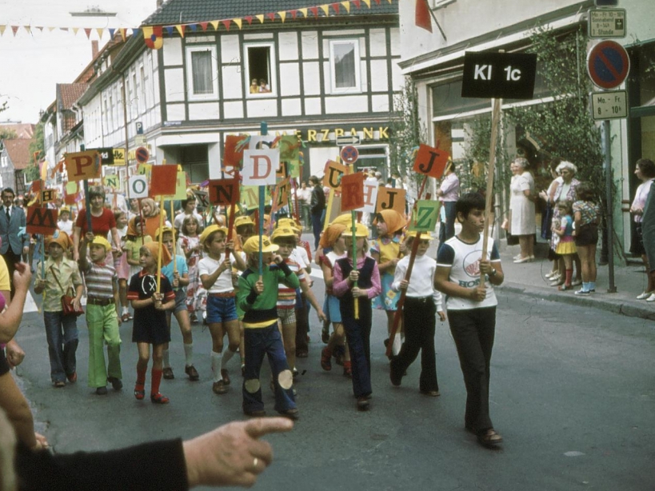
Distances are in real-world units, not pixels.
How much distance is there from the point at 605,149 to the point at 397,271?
494 cm

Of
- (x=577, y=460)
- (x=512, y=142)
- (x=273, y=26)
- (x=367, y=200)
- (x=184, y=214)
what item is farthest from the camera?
(x=273, y=26)

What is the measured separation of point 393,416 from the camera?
23.4 ft

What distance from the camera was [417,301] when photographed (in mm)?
7948

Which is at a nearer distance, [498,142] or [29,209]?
[29,209]

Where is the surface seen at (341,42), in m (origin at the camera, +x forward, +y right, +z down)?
(34.32, 0.52, -7.39)

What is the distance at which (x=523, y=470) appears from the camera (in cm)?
555

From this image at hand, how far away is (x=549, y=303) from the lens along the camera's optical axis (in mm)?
12562

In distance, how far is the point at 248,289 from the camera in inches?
293

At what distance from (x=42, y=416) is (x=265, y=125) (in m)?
4.93

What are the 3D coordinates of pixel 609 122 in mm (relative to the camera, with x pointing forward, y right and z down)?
(11878, 3560, -1552)

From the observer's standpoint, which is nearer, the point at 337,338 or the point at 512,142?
the point at 337,338

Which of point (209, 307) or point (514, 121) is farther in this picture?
point (514, 121)

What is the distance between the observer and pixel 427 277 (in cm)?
809

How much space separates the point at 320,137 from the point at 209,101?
4.25m

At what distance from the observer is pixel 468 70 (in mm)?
6730

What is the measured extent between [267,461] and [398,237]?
8.11 meters

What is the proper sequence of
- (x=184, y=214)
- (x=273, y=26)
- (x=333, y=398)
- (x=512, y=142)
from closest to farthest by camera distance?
(x=333, y=398) < (x=184, y=214) < (x=512, y=142) < (x=273, y=26)

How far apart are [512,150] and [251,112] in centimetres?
1721

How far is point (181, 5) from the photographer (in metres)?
33.9

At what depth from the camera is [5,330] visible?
12.2 ft

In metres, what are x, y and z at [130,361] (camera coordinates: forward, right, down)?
(10.01, -2.08, 1.23)

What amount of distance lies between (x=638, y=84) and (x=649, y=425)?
1007 cm
